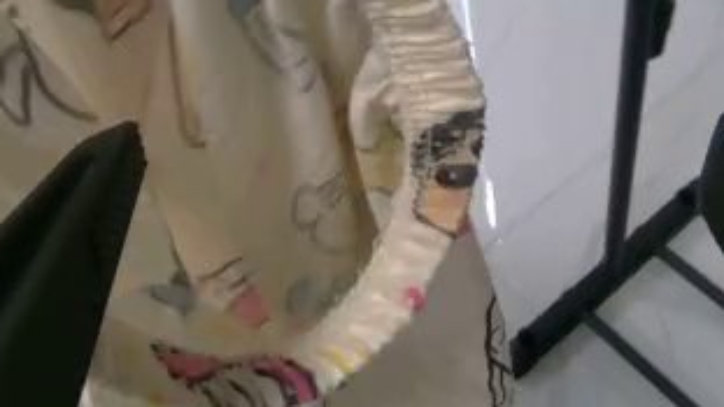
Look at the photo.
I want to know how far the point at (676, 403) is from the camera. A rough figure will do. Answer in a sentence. The camera is separated from the point at (676, 403) by 96 cm.
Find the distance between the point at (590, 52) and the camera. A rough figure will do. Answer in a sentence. The distance from the camera to the point at (590, 52) is 128 cm.
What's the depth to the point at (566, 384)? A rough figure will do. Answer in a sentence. The distance from the camera to the point at (566, 384) is 101 cm.
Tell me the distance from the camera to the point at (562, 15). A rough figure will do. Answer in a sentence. The point at (562, 15) sits 134 cm from the camera.
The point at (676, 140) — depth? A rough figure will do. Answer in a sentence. The camera is separated from the point at (676, 140) by 116 cm.
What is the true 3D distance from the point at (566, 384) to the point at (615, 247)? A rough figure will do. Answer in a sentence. The actual distance between the point at (566, 384) and the point at (615, 247) is close to 20 cm.
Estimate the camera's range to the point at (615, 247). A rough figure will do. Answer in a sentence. The depth of the point at (615, 247) is 98 cm.
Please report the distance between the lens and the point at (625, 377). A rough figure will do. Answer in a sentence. Measured from the camera, the point at (625, 377) is 100 cm away.
